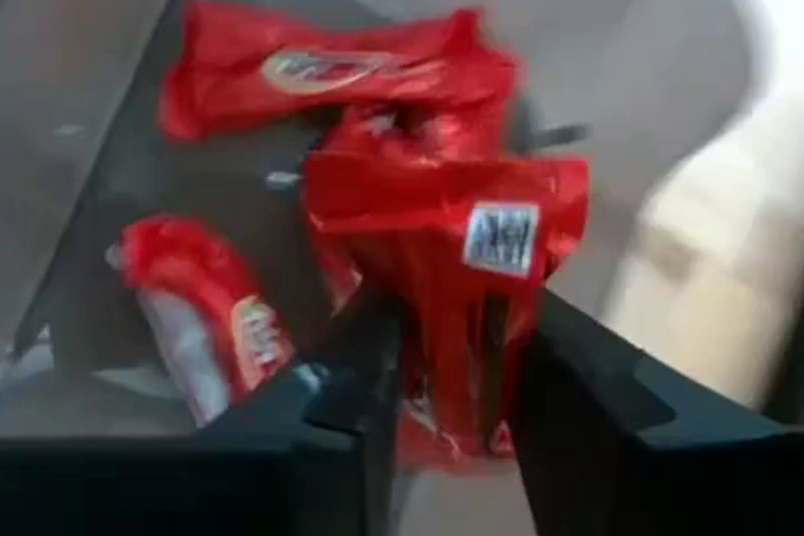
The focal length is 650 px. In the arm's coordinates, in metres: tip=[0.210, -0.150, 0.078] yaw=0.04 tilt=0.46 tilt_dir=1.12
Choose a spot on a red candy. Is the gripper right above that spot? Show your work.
Red candy: pixel (453, 249)
Going straight down, the gripper lands at: (366, 272)
Error right in the picture ~ -0.010 m (as if seen from straight overhead; perspective puts the point's pixel right of the landing spot)
Error up in the picture ~ 0.010 m
Picture right, in the arm's axes = (cos(yaw), sin(yaw)) = (cos(0.04), sin(0.04)) = (0.999, 0.040)
Picture up, in the arm's axes = (-sin(yaw), cos(yaw)) = (-0.040, 0.999)
Move = error right * picture right + error up * picture up = -0.010 * (0.999, 0.040) + 0.010 * (-0.040, 0.999) = (-0.010, 0.010) m
Target = tip + move = (0.210, -0.150) + (-0.010, 0.010) = (0.200, -0.140) m
Length of the move = sqrt((-0.010)**2 + 0.010**2) = 0.014 m
Lined up (within 0.02 m)? 0.014 < 0.02, so yes
